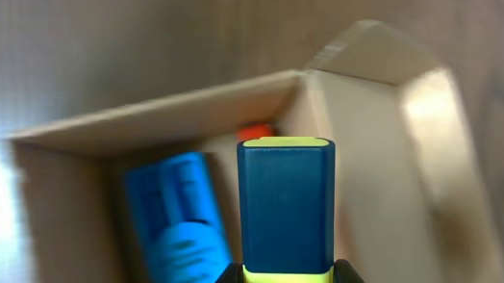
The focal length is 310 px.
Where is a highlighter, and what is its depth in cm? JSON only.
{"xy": [287, 163], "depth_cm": 7.2}
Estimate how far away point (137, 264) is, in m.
0.221
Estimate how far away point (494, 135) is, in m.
0.293
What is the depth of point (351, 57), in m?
0.168
